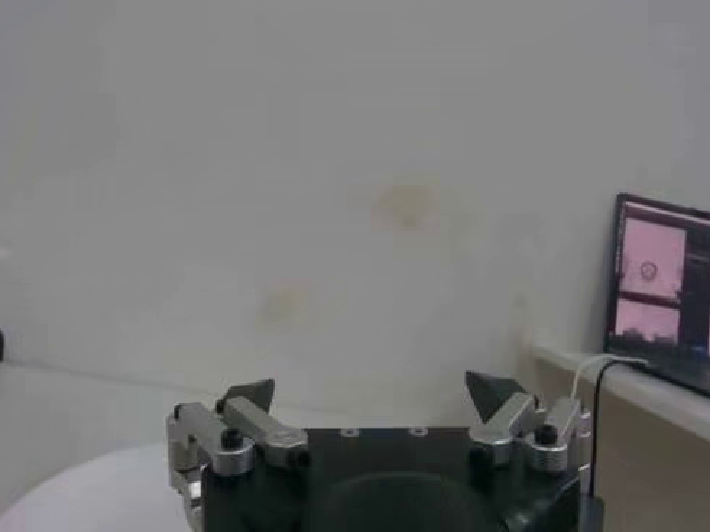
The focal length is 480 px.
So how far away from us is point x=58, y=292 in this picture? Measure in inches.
25.6 inches
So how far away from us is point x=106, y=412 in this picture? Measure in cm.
54.9 centimeters
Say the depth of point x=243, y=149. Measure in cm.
68.5 centimeters
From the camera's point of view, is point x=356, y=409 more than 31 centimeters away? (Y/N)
Y
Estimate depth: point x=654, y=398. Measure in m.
0.485 meters
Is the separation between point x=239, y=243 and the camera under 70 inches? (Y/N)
Y
